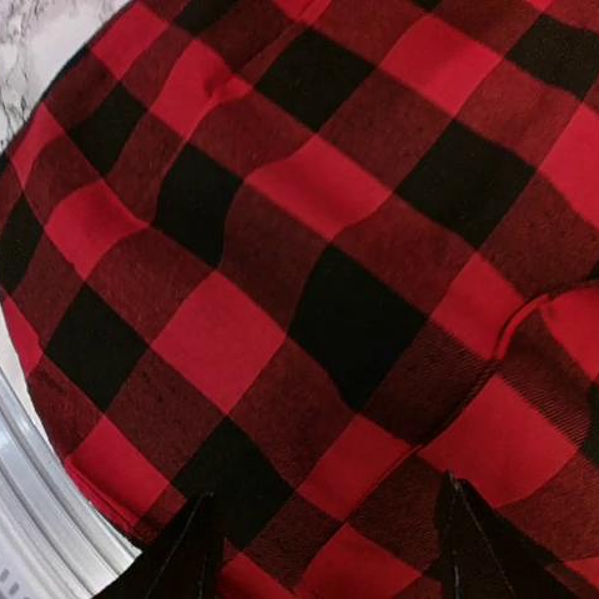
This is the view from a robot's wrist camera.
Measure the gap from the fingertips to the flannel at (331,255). About 8.8 cm
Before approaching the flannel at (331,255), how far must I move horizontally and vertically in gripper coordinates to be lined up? Right 0.5 cm and up 3.4 cm
